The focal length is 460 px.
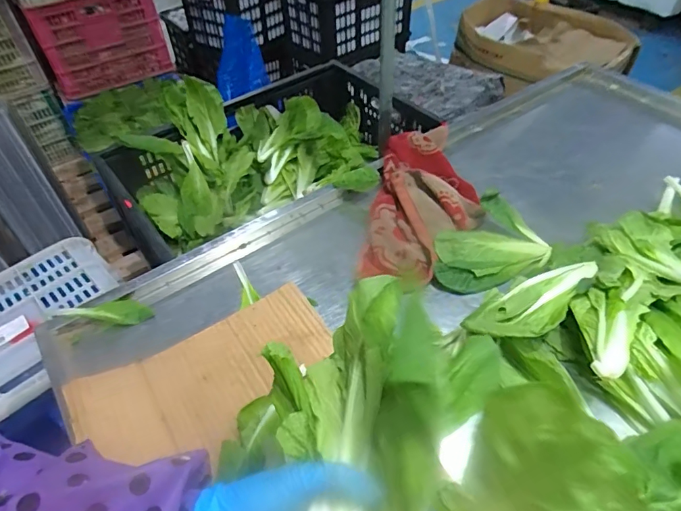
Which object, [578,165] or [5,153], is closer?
[578,165]

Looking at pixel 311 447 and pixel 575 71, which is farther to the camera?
pixel 575 71

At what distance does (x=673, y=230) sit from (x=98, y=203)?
5.779 ft

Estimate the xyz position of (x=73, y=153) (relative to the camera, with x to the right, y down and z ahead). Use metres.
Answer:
(-1.033, -0.396, 1.789)

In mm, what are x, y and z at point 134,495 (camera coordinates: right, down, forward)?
(-129, 150, 290)

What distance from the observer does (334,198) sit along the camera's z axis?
0.715 m

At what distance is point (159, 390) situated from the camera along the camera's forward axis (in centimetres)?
50.3

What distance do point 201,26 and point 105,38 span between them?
482 mm

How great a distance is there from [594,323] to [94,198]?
1742mm

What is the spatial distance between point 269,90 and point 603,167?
70.4 cm

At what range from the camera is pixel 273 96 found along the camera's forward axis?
107.0cm

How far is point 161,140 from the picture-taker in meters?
0.906

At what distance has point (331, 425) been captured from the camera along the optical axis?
1.075 feet

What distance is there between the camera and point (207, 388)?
509 millimetres

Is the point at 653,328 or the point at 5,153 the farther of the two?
the point at 5,153

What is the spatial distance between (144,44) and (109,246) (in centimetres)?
71.0

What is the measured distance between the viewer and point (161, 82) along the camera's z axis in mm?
1664

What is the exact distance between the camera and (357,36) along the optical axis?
1801mm

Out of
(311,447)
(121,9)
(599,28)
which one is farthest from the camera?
(599,28)

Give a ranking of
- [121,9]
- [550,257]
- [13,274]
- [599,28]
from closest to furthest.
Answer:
[550,257], [13,274], [121,9], [599,28]

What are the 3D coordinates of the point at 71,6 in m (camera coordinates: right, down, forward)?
(-0.811, -0.750, 1.394)

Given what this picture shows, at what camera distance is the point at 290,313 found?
1.858ft

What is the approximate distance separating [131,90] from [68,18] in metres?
0.257
